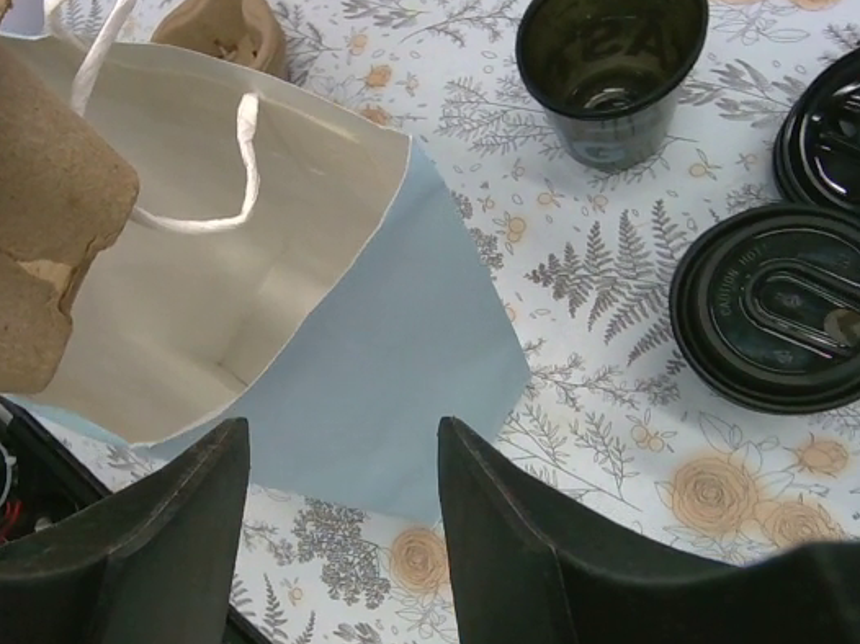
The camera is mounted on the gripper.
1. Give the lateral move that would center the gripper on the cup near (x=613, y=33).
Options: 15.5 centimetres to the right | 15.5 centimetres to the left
15.5 centimetres to the right
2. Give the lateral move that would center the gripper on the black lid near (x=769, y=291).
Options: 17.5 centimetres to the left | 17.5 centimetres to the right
17.5 centimetres to the right
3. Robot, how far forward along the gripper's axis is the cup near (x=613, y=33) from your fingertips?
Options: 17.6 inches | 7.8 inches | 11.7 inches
11.7 inches
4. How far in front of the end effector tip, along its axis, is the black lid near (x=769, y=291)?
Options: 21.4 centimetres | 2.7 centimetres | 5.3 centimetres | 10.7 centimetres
10.7 centimetres
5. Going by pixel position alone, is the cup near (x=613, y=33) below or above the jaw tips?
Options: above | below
above
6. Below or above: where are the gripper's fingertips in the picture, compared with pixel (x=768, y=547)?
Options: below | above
above
